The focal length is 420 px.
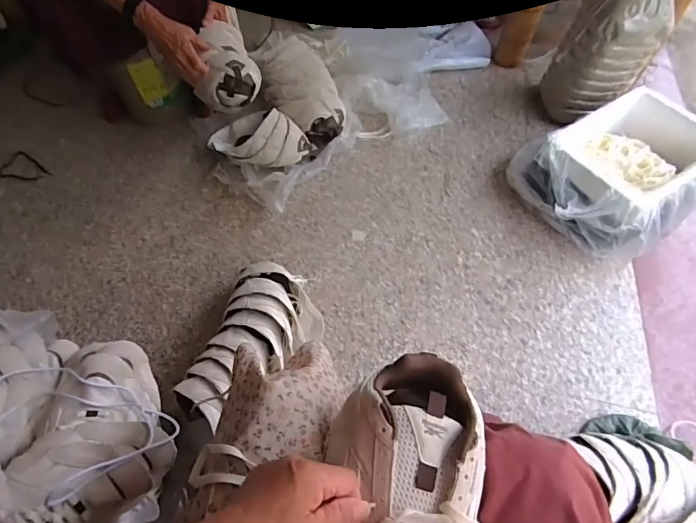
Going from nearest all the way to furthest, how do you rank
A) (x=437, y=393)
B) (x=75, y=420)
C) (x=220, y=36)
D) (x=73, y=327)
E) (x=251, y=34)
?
(x=437, y=393)
(x=75, y=420)
(x=73, y=327)
(x=220, y=36)
(x=251, y=34)

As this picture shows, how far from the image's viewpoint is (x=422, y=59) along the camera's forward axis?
137.8 centimetres

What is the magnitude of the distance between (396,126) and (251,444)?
1.01 m

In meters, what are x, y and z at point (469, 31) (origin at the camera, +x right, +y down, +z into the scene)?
(0.396, -0.756, 1.405)

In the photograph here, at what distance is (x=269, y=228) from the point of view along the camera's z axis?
1022 mm

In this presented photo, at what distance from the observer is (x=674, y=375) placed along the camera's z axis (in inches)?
34.33

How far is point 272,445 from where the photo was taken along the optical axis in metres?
0.37

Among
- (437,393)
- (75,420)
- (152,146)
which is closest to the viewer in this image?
(437,393)

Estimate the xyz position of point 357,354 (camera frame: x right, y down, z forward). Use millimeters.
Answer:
(17, 190, 851)

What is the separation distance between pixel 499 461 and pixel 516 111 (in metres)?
1.16

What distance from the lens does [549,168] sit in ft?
3.20

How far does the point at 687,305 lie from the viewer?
964 mm

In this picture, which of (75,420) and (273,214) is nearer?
(75,420)

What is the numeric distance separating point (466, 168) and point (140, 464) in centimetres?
100.7

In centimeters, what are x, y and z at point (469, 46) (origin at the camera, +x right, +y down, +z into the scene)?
(39.6, -70.9, 140.6)

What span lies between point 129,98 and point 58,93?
0.26 metres

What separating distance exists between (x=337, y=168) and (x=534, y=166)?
0.49 meters

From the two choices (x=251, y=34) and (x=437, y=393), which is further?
(x=251, y=34)

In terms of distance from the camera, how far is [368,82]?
1.18 metres

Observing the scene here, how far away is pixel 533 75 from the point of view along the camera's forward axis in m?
1.38

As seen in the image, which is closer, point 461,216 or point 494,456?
point 494,456

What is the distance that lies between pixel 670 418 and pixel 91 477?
98.0 centimetres

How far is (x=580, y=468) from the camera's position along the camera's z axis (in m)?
0.41
